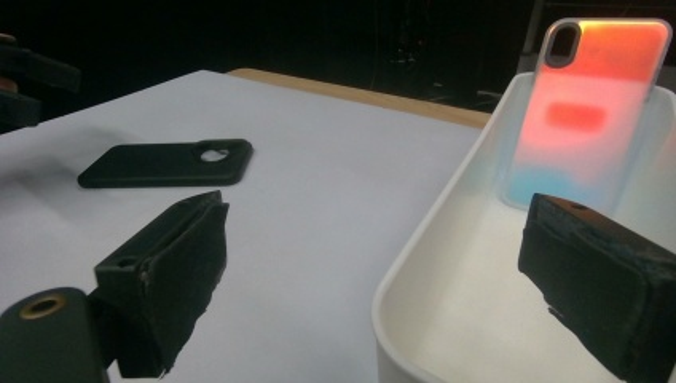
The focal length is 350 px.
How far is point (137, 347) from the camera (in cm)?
6.4
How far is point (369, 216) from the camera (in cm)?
28.7
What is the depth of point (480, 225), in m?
0.27
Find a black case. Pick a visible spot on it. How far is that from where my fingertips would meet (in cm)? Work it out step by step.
Where the fingertips would meet: at (364, 217), depth: about 11.2 cm
Black case: at (163, 165), depth: about 35.3 cm
Forward = object depth - fingertip depth = 35.3 - 11.2 = 24.1 cm
Right of the fingertips: about -18.6 cm
Down from the fingertips: about -3.5 cm
Straight-line distance = sqrt(forward^2 + right^2 + down^2) = sqrt(24.1^2 + (-18.6)^2 + (-3.5)^2) = 30.6 cm
